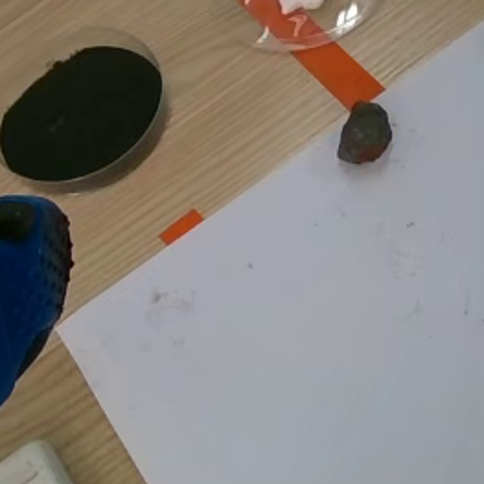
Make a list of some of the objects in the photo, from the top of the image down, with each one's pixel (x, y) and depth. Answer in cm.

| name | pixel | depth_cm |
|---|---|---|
| black powder | [89, 109] | 35.1 |
| dark brown rock | [367, 133] | 30.1 |
| orange tape strip | [190, 219] | 31.8 |

